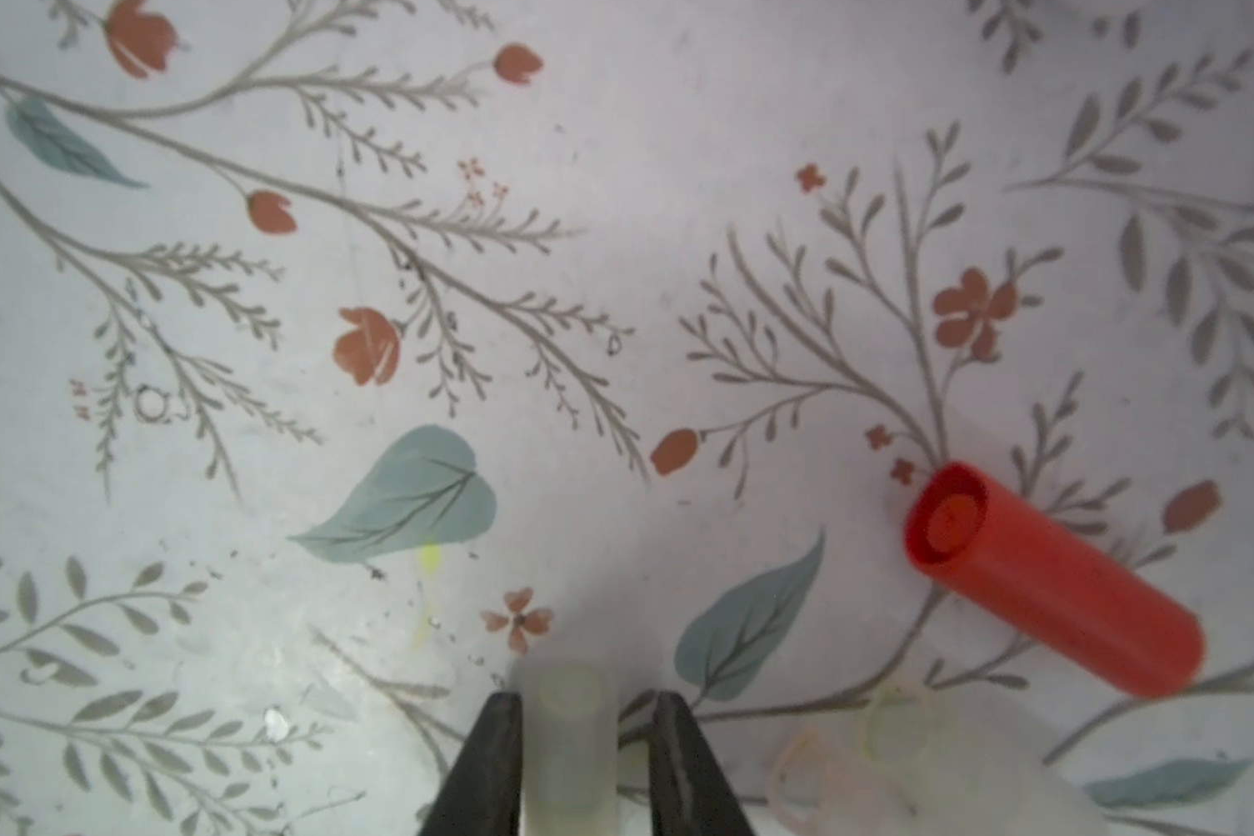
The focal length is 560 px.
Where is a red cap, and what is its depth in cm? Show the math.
Position in the image: (983, 543)
Endpoints: (1028, 633), (1084, 542)
Span in the image = √((1084 - 1028)² + (633 - 542)²) = 107 px
Actual span ≈ 1.5 cm
Depth = focal length · actual span / span in the image = 560 · 1.5 / 107 = 7.9 cm
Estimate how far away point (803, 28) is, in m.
0.084
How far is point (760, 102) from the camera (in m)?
0.085
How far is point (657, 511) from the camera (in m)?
0.093
